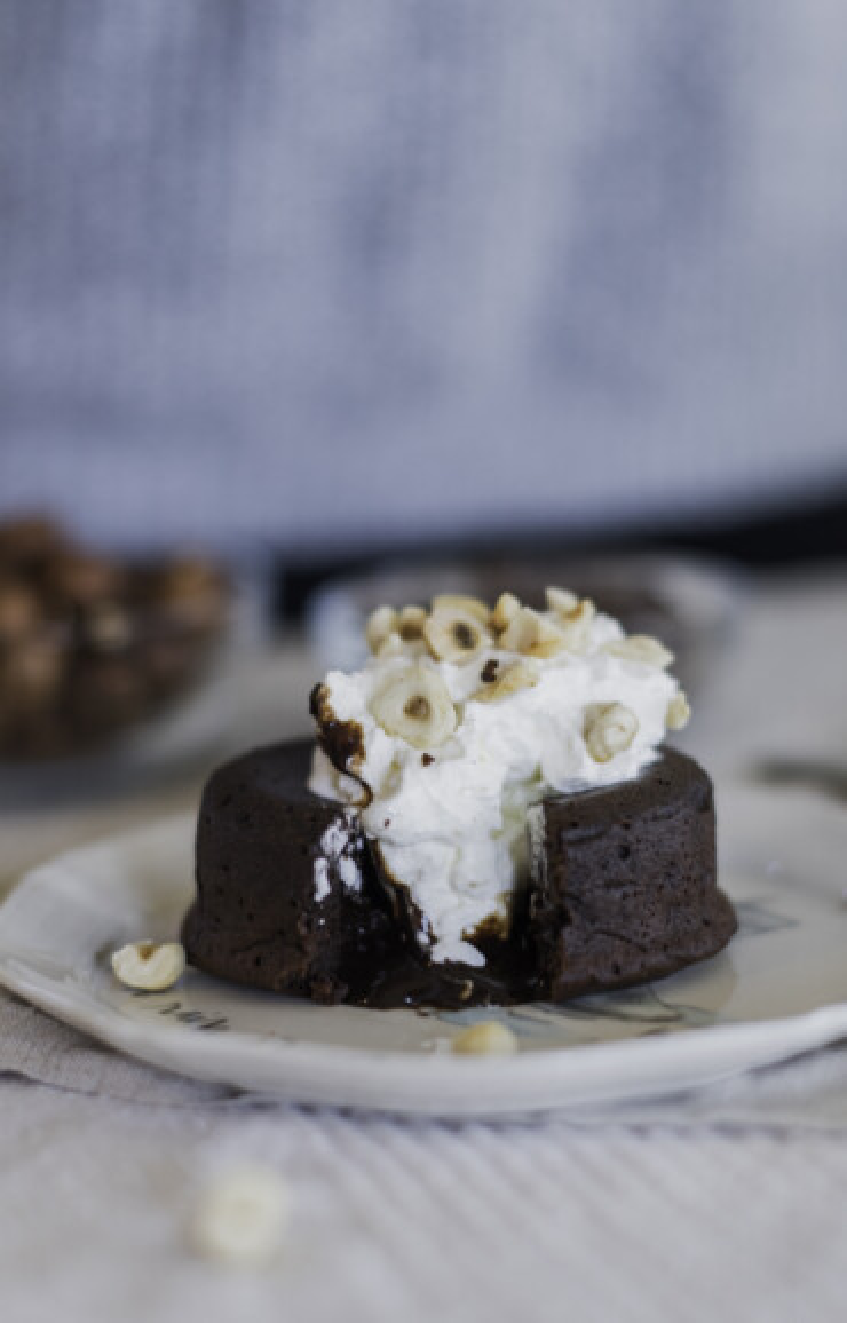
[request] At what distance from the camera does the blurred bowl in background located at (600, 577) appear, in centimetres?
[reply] The depth is 51.6 cm.
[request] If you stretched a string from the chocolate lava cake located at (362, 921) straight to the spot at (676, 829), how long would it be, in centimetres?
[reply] Close to 4.9 cm.
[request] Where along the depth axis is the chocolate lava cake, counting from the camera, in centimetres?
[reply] The chocolate lava cake sits about 33.5 cm away.
